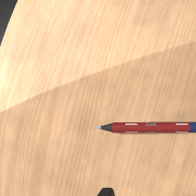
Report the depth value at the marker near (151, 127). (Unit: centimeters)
About 31.6 cm.

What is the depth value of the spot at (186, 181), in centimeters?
About 32.1 cm.

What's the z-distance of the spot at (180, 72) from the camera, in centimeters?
About 32.4 cm.

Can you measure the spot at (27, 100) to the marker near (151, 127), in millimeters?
About 196 mm.

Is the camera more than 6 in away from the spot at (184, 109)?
Yep.

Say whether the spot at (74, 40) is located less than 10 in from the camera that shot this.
Nope.

